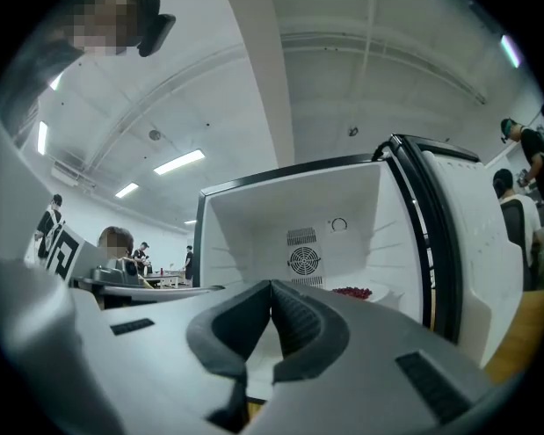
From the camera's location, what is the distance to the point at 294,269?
0.362 m

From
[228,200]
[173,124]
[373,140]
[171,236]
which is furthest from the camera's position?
[171,236]

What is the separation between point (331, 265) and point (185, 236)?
684.5 centimetres

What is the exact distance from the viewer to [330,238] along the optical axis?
367 mm

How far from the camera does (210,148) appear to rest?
2543 mm

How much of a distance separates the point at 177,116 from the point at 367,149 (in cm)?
400.7

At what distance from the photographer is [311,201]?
30.5cm

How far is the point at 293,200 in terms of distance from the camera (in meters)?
0.295

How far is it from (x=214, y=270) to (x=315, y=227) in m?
0.294

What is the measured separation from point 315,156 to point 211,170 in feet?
8.577

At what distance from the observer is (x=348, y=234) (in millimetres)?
354

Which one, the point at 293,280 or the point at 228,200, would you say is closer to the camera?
the point at 228,200

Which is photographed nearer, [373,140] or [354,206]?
[354,206]

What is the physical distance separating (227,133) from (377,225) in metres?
2.863

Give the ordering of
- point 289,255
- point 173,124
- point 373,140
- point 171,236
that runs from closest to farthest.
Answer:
point 289,255 < point 173,124 < point 373,140 < point 171,236

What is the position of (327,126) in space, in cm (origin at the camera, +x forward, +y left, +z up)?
(212.3, -104.5, 171.1)

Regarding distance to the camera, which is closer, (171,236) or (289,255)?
(289,255)

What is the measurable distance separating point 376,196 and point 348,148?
3184mm

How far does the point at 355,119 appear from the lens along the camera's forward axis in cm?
188.2

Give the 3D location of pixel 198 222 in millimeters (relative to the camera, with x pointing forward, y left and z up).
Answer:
(255, 153, -11)

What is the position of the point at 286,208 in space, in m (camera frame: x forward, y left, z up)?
(0.327, -0.035, 0.022)

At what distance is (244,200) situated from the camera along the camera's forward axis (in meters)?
0.281

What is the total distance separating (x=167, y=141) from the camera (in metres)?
2.130
